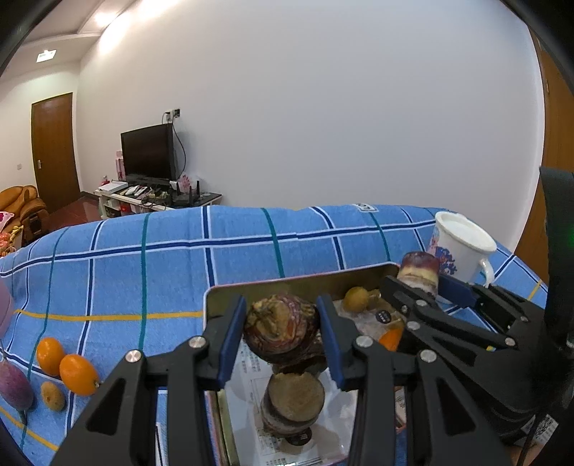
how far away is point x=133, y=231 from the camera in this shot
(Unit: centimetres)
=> around 22.5cm
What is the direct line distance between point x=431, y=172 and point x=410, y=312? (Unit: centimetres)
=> around 115.0cm
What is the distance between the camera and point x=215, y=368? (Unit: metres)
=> around 0.066m
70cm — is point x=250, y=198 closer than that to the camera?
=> no
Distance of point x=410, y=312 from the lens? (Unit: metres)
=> around 0.107m
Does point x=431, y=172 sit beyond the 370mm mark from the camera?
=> yes
